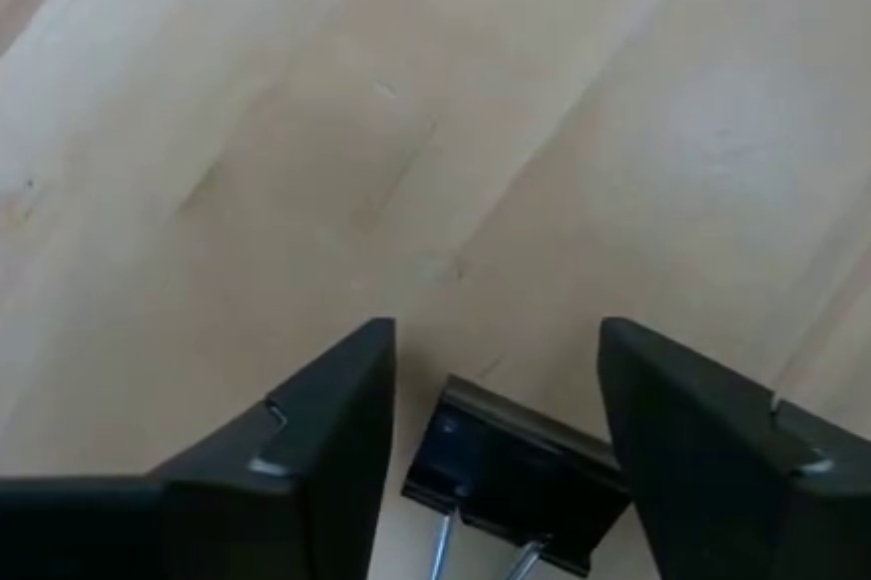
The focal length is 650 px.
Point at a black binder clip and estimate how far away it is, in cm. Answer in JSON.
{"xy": [511, 465], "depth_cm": 10.6}
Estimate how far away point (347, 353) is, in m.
0.09
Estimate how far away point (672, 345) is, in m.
0.09
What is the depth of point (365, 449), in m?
0.08
